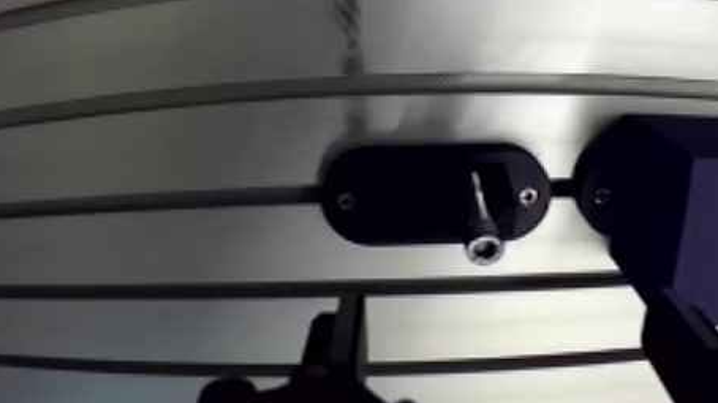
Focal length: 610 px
Give your best guess for how wide the black oval holder is. Use a full sentence.
The black oval holder is roughly 4.5 centimetres across.

Quick question, how long is the black oval holder? Use a full sentence.
The physical length of the black oval holder comes to roughly 10.4 centimetres.

